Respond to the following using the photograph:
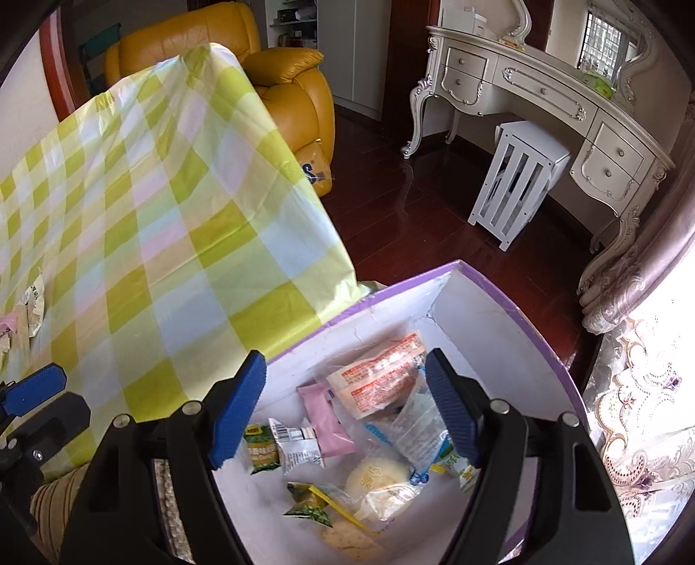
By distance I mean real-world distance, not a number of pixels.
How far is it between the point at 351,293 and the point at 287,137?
2.792 feet

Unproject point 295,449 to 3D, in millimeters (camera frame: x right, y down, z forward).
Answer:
(-48, 155, 218)

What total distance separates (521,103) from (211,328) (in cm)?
155.5

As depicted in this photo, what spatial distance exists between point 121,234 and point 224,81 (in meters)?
0.21

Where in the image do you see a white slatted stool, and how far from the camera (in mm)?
(516,186), 797 mm

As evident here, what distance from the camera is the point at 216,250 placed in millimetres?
216

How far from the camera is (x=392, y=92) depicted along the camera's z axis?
1.24m

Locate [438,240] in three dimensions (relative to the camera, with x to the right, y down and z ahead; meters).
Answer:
(0.379, -0.191, 1.049)

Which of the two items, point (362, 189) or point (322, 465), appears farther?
point (362, 189)

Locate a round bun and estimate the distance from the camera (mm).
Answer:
(378, 473), 204 mm

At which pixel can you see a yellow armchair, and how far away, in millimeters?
(286,87), 786 millimeters

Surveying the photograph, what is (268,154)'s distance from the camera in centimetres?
20.1

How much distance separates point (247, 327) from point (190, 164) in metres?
0.22

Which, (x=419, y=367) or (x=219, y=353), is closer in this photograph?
(x=219, y=353)

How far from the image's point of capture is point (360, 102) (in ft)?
5.36

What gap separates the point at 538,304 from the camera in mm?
887

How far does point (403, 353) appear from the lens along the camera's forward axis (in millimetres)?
260

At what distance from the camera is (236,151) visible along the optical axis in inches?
8.52

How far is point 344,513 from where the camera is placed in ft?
0.61

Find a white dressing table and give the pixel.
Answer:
(542,100)

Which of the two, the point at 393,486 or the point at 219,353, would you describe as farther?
the point at 393,486
